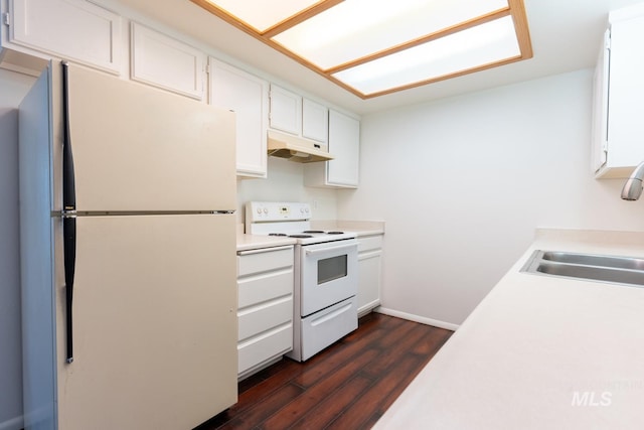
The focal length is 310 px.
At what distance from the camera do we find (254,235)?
2504 mm

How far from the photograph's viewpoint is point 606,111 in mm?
1668

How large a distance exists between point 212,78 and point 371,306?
2430mm

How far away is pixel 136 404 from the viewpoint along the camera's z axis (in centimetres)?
127

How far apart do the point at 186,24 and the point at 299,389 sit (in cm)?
224

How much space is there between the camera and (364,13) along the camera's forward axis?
1.63 meters

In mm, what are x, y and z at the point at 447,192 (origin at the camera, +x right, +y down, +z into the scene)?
(1144, -202, 2842)

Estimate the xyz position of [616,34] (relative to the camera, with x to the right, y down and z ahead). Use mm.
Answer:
(1506, -922, 1593)

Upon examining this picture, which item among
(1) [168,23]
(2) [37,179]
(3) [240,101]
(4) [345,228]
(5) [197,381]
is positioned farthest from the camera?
(4) [345,228]

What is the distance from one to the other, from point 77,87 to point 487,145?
275cm

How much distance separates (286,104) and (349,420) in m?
2.23

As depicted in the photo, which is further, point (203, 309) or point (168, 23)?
point (168, 23)

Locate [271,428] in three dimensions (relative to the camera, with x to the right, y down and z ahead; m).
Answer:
(-0.26, 1.07, 1.56)

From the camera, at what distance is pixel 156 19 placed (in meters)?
1.72

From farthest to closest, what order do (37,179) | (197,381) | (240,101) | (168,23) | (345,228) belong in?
(345,228) > (240,101) > (168,23) > (197,381) > (37,179)

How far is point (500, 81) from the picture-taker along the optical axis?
96.8 inches

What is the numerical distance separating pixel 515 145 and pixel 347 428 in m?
2.38

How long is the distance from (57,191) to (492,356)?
1.36 m

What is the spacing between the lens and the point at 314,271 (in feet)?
7.53

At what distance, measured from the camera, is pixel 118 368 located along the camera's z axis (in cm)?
122

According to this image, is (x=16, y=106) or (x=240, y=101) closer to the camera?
(x=16, y=106)

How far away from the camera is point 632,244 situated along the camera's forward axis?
2080 mm

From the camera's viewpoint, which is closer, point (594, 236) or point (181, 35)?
point (181, 35)
